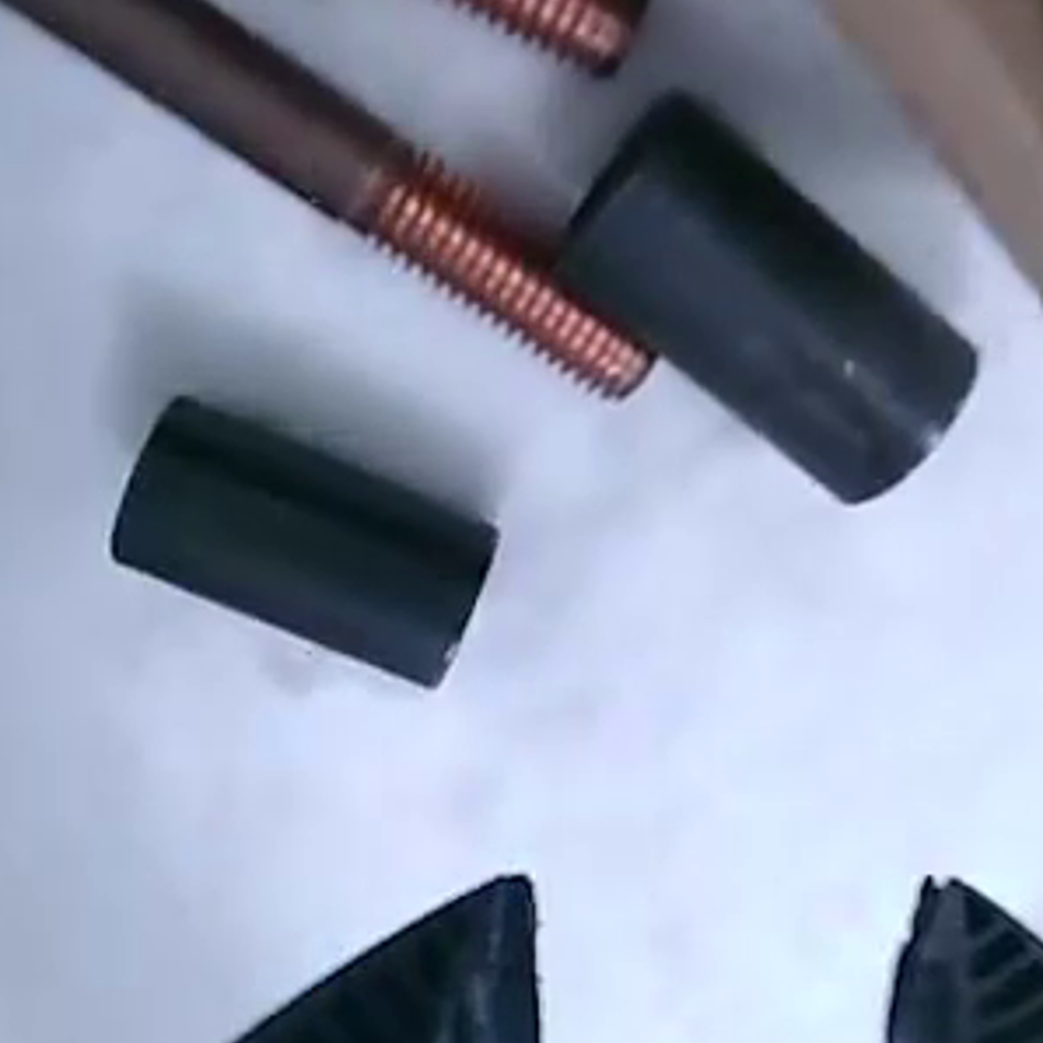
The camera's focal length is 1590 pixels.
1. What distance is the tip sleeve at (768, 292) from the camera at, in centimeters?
13 centimeters from the camera.
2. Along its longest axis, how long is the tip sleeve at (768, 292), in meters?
I'd put the tip sleeve at (768, 292) at 0.03 meters.
